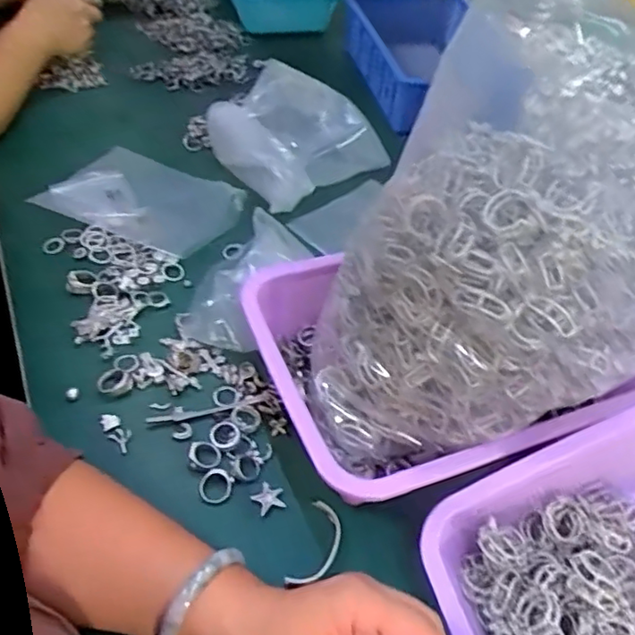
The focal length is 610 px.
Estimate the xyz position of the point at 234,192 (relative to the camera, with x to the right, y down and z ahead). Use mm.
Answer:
(-91, -137, 672)

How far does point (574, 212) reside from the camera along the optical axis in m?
0.308

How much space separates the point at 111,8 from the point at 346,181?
1.644ft

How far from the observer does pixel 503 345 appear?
1.113 feet

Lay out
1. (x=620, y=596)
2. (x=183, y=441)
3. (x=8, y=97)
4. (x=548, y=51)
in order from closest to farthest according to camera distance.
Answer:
(x=620, y=596) < (x=183, y=441) < (x=8, y=97) < (x=548, y=51)

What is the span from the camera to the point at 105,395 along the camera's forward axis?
502mm

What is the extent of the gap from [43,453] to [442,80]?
0.957 metres

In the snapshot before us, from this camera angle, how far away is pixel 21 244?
0.608m

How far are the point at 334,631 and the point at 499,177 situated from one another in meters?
0.251

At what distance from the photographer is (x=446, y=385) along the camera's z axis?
0.373 m

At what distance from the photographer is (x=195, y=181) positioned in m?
0.704

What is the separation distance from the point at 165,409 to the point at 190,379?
0.033m

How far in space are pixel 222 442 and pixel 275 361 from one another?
0.275ft

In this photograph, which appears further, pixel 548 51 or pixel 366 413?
pixel 548 51

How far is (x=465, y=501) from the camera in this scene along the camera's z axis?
15.98 inches

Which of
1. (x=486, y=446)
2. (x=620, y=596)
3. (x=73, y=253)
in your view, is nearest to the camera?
(x=620, y=596)

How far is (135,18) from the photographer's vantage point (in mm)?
908

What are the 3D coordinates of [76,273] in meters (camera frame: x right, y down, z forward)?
(-0.226, -0.041, 0.575)

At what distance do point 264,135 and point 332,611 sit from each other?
512 millimetres

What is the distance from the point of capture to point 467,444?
41.9 centimetres

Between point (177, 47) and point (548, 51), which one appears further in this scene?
point (548, 51)

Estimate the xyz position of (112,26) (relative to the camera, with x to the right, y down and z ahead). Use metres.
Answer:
(-0.297, -0.421, 0.887)

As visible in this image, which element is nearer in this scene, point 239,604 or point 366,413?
point 239,604
